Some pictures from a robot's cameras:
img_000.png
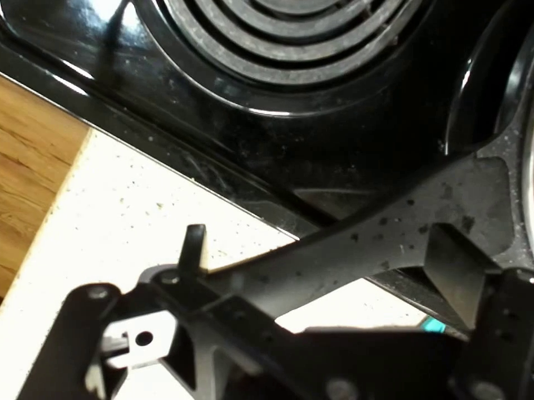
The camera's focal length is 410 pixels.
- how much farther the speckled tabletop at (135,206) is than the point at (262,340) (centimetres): 21.2
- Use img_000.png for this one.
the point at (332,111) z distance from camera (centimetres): 23.9
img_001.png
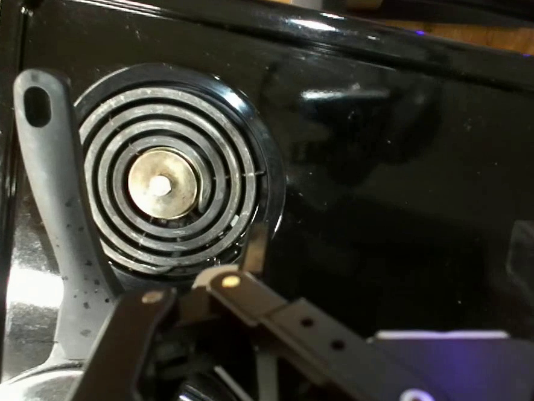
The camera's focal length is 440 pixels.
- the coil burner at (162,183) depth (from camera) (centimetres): 35.1
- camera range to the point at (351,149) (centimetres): 33.9
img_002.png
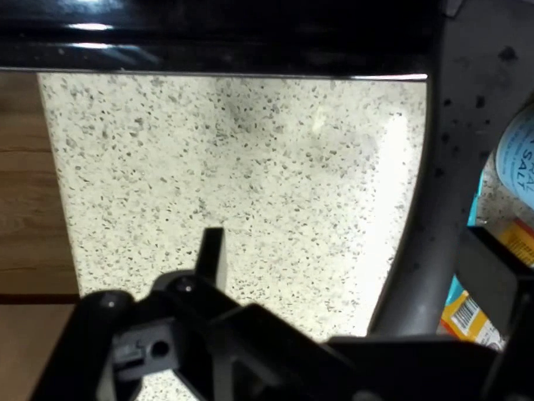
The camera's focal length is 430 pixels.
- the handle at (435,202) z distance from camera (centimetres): 19.1
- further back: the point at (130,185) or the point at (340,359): point at (130,185)
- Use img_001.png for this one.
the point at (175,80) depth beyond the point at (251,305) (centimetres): 23.8
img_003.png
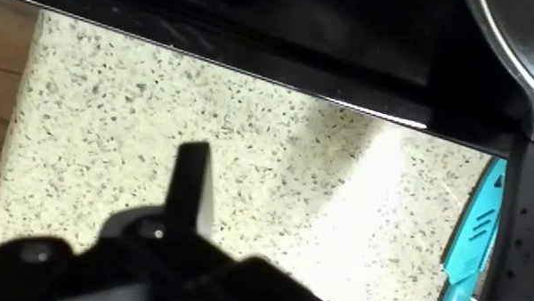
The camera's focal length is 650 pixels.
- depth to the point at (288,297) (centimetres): 9.2
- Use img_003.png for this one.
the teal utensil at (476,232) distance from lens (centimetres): 45.1
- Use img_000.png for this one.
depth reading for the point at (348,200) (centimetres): 25.7
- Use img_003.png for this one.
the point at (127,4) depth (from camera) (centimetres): 32.5
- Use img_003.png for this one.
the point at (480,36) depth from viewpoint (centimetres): 35.5
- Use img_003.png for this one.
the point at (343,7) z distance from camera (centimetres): 34.2
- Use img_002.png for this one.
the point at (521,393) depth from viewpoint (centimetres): 7.2
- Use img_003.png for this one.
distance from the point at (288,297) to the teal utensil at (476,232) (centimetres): 38.7
